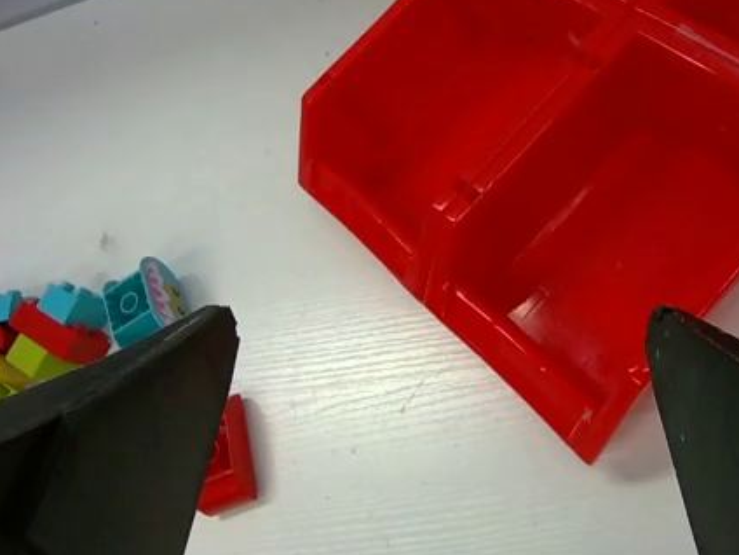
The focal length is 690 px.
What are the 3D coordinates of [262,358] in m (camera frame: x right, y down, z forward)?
(-0.065, 0.049, 0.435)

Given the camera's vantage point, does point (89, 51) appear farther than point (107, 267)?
Yes

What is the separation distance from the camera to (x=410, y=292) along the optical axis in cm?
37.3

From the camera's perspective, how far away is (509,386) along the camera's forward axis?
1.198 feet

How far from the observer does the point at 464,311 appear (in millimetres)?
343

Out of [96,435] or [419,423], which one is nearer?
[96,435]

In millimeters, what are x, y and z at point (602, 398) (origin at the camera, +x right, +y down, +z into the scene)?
(105, 55, 305)

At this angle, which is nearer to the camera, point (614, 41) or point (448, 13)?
point (614, 41)

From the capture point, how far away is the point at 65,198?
55.8cm

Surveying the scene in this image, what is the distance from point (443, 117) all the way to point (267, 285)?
0.155 meters

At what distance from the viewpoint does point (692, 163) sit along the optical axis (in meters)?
0.354

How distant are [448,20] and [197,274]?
23.5 cm

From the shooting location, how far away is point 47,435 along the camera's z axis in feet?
0.289

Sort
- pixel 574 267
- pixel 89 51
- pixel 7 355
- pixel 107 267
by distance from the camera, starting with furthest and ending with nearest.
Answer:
1. pixel 89 51
2. pixel 107 267
3. pixel 7 355
4. pixel 574 267

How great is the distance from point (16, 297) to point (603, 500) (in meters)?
0.410

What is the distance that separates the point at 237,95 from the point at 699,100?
0.333 m

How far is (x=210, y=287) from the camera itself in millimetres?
469

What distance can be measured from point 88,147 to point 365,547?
1.265 feet

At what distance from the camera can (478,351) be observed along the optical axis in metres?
0.344

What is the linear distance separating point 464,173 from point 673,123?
0.412ft

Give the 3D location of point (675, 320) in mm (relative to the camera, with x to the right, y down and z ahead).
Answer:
(59, 8, 128)

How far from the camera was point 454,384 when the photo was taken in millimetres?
378

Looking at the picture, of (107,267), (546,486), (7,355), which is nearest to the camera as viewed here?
(546,486)
